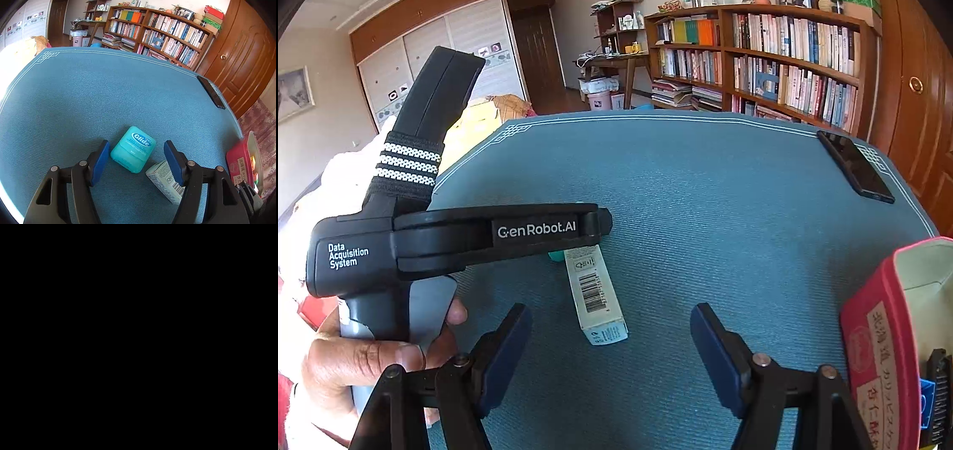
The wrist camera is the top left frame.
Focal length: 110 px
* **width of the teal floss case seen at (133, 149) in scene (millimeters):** 40
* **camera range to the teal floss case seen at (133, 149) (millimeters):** 119
